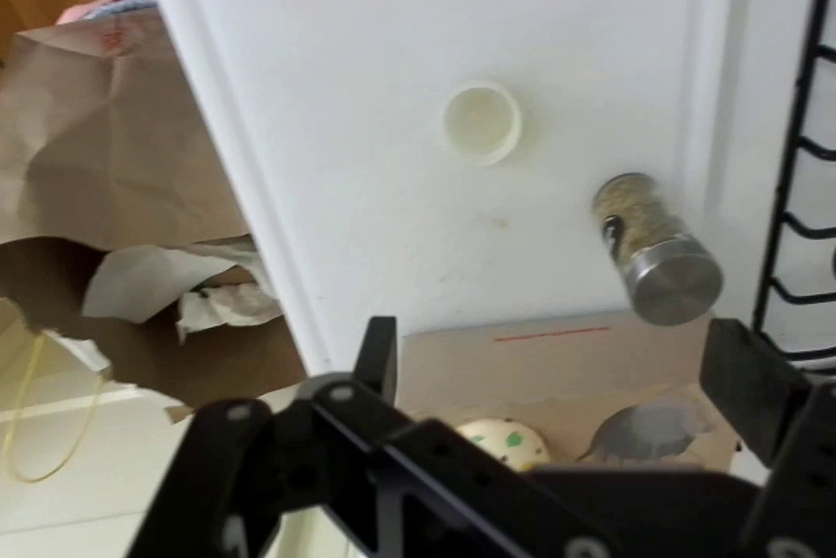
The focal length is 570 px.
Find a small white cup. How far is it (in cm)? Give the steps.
Position in the image: (482, 123)
Edge pixels: (452, 97), (515, 148)
Apparent size = sqrt((515 - 452)^2 + (148 - 97)^2) = 81 px
True size ≈ 4.5 cm
Depth = focal length * true size / apparent size = 570 * 4.5 / 81 = 31.7 cm
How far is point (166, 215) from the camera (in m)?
0.51
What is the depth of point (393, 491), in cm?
9.4
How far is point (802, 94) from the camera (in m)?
0.36
